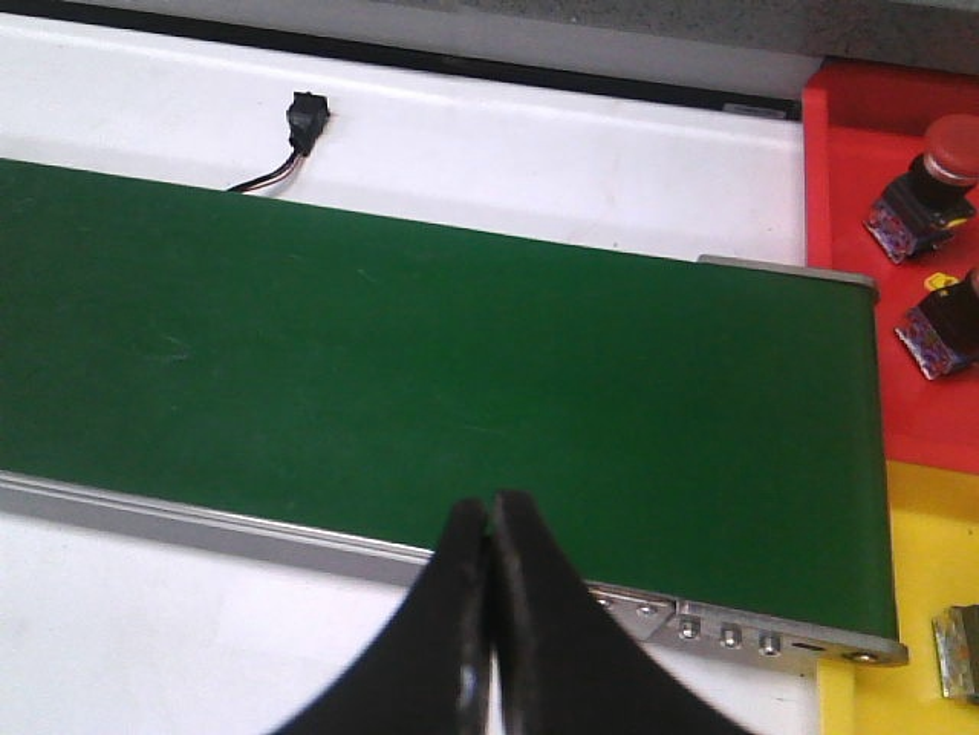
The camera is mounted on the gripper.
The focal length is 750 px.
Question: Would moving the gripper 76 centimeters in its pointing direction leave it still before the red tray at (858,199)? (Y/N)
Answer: N.

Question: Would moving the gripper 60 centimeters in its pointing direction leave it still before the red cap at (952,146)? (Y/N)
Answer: N.

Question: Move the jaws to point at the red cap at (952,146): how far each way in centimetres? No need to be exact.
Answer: Right by 22 centimeters, up by 4 centimeters.

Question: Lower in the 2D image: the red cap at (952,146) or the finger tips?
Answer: The finger tips.

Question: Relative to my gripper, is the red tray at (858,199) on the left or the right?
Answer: Right.

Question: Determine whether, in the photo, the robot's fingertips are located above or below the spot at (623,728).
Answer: Above.

